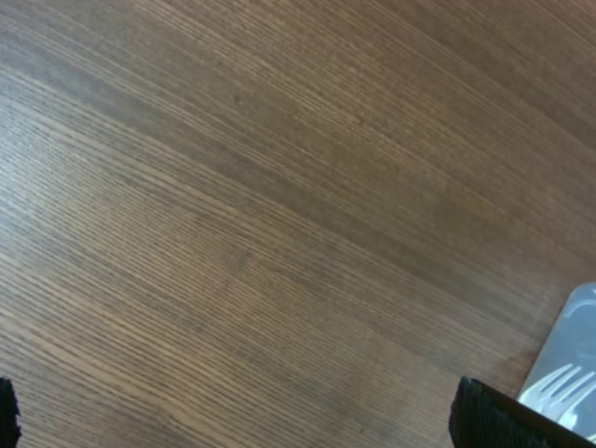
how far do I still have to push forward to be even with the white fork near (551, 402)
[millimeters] 145
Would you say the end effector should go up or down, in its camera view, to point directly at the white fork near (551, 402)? down
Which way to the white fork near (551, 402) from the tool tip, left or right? right
